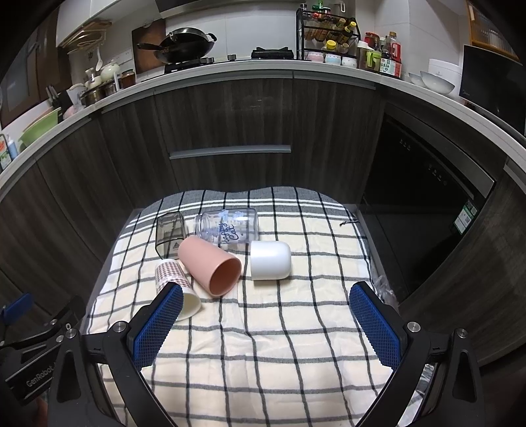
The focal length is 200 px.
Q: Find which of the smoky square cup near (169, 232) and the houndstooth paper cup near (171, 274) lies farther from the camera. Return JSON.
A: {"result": "smoky square cup"}
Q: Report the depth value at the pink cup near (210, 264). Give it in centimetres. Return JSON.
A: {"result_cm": 29.6}
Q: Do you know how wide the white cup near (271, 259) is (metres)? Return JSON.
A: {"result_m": 0.068}
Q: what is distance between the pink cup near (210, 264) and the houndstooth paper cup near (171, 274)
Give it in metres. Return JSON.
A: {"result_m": 0.072}
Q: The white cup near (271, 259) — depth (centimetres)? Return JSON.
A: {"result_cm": 31.6}
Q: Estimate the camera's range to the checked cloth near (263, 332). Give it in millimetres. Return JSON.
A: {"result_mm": 285}
